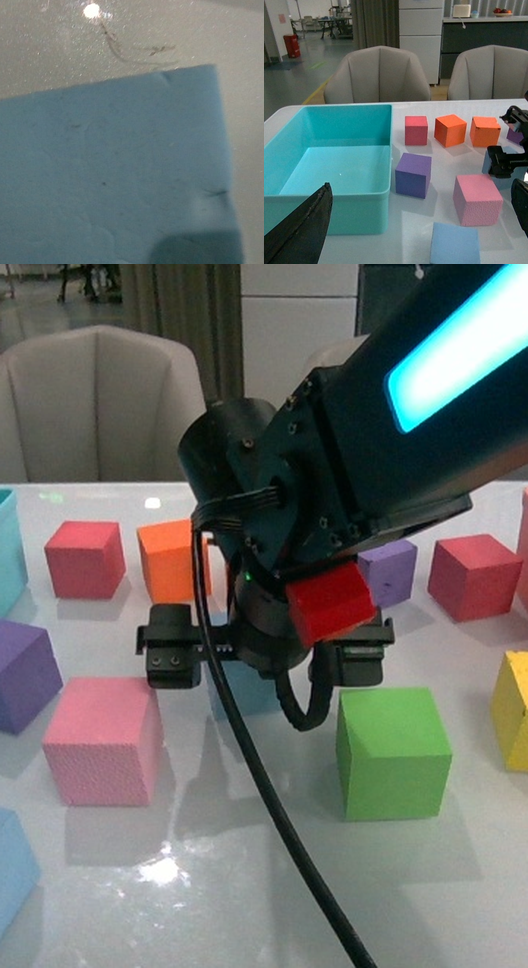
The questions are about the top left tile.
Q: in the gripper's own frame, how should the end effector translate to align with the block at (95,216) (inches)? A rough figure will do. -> 0 to the left, 1 up
